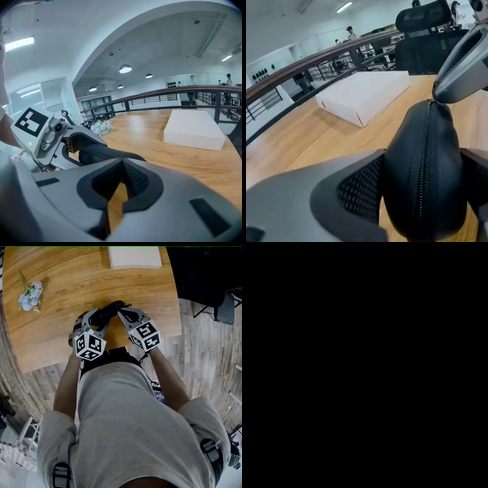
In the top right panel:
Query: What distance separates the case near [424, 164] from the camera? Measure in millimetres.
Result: 82 mm or so.
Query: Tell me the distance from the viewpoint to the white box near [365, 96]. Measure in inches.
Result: Depth: 14.2 in.
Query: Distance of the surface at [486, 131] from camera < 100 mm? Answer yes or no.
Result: no
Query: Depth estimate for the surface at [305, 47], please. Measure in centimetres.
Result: Estimated at 491.9 cm.
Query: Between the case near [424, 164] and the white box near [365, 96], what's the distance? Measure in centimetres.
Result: It's about 29.9 cm.
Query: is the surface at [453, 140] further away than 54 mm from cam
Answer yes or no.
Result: yes
